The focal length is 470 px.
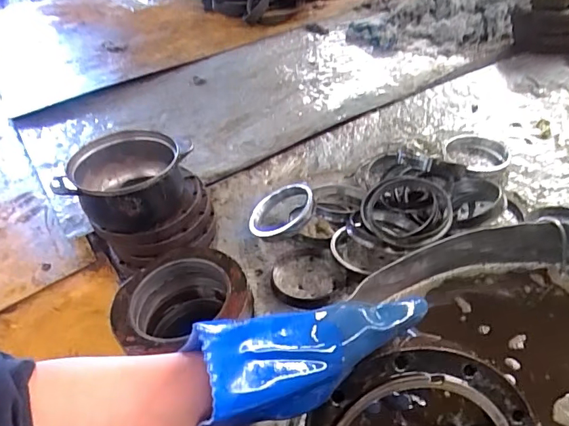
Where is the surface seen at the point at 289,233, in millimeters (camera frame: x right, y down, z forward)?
(11, 48, 1095)

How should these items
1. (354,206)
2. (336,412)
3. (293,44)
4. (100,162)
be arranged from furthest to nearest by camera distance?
(293,44), (354,206), (100,162), (336,412)

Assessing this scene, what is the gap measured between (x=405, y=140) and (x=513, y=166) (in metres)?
0.297

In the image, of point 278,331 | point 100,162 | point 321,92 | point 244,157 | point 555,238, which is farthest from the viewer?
point 321,92

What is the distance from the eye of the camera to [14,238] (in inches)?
51.73

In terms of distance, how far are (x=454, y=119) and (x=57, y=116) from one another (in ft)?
4.923

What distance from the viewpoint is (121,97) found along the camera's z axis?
191.3 centimetres

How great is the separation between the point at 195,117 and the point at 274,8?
0.983m

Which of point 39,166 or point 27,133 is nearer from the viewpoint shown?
point 39,166

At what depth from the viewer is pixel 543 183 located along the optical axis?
1.160 m

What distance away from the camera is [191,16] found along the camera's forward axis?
2716mm

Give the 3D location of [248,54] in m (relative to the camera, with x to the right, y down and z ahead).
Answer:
(-0.155, -0.679, 1.999)

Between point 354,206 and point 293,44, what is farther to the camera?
point 293,44

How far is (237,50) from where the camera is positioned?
81.28 inches

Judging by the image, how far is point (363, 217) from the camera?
3.562 feet

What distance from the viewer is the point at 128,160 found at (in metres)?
1.102

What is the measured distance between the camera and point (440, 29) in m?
1.834

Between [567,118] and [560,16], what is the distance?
441 mm

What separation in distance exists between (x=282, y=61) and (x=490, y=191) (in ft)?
3.671

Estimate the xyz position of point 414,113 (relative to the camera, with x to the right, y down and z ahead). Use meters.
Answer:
(0.393, -0.301, 1.414)

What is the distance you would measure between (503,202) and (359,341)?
2.558 ft

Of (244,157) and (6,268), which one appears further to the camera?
(244,157)

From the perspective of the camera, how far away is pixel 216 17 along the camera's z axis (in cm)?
255.0
